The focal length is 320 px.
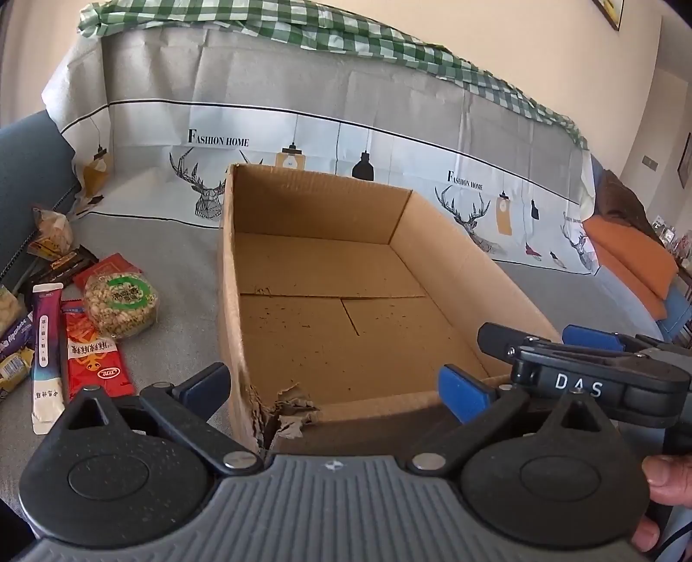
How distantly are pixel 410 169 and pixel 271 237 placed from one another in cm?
44.1

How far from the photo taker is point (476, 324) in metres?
0.362

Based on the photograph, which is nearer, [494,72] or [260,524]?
[260,524]

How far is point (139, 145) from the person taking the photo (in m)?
0.492

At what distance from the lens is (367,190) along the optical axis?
0.457m

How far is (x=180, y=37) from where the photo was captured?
1.421 feet

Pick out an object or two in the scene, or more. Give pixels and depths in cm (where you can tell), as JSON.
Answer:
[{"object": "round green-labelled nut pack", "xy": [121, 303], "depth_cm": 27.2}, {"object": "red packet", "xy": [93, 359], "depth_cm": 23.2}, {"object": "blue-grey armrest", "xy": [30, 173]}, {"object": "orange cushion", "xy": [627, 255]}]

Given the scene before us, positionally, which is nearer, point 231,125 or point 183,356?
point 183,356

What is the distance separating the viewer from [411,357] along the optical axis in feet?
1.117

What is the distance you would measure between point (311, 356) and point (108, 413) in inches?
9.75

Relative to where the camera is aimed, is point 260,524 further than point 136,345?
No

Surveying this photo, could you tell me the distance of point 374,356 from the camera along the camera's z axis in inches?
12.99

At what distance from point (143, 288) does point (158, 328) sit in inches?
1.80

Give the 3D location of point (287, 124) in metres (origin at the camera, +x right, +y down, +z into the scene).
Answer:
(-0.098, -0.339, 0.595)

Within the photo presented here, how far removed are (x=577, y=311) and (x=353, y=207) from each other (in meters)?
0.625

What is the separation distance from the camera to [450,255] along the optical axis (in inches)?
16.08

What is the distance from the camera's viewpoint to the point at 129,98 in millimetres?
437

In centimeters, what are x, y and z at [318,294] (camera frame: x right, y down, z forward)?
(-2.0, 0.5, 38.4)
